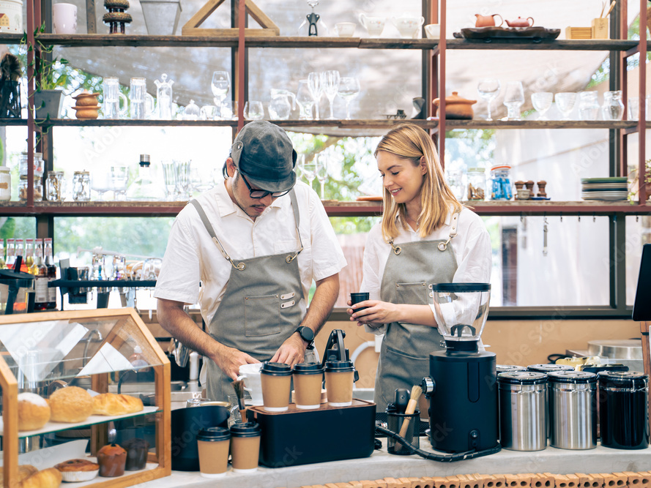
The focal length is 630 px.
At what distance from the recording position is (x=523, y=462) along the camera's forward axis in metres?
1.47

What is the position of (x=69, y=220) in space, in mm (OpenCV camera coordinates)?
(-1386, -127, 3387)

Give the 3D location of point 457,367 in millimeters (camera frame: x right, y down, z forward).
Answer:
(305, 286, 1453)

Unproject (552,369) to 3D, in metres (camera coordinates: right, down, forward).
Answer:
(0.61, 0.34, 1.69)

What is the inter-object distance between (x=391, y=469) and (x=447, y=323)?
38cm

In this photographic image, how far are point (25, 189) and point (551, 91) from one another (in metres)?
2.87

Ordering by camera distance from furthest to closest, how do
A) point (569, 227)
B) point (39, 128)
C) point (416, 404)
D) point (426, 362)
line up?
point (569, 227)
point (39, 128)
point (426, 362)
point (416, 404)

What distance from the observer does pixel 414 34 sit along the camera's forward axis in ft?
10.5

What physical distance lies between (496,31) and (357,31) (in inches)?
31.3

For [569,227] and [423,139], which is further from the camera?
[569,227]

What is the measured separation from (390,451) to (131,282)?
170cm

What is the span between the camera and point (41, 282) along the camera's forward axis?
9.43ft

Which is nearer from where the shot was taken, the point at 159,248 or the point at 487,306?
the point at 487,306

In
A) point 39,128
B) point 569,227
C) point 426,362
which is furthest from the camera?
point 569,227

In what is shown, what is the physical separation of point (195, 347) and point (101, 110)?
1833 mm

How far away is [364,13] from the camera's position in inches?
138

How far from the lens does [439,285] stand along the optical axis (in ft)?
5.10

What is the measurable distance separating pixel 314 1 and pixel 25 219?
192 centimetres

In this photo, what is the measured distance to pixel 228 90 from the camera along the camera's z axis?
317cm

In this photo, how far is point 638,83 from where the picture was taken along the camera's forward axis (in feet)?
11.1

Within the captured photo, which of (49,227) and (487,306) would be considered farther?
(49,227)

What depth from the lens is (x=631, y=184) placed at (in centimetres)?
339

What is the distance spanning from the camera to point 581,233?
3673 millimetres
